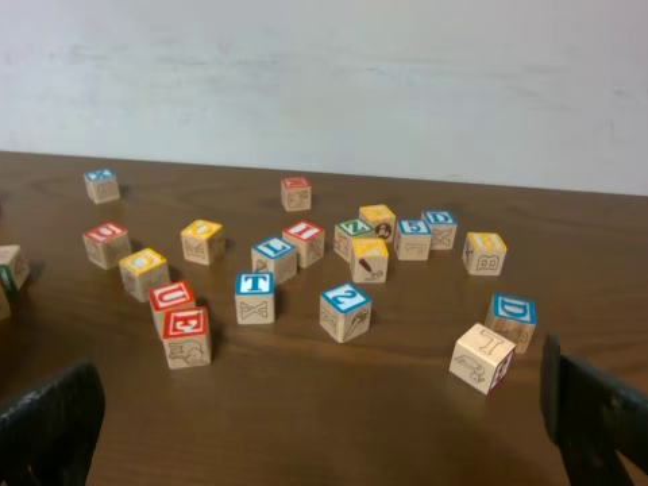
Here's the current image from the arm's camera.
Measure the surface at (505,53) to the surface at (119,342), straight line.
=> 51.8 cm
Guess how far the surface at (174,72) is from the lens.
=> 57.4 cm
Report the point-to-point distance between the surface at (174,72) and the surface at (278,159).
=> 17.8 cm
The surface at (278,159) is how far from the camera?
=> 62.2 cm
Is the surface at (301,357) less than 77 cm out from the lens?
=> yes
